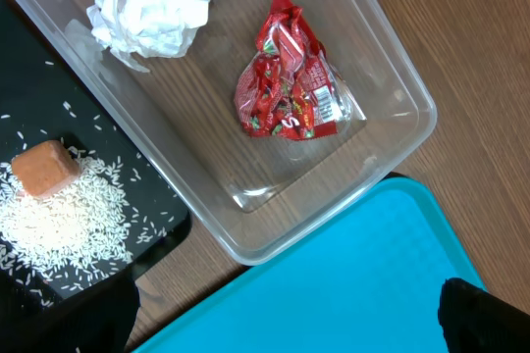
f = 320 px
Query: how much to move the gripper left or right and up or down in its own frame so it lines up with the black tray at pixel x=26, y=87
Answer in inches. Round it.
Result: left by 9 inches; up by 1 inch
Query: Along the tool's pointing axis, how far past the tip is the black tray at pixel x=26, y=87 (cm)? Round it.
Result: about 21 centimetres
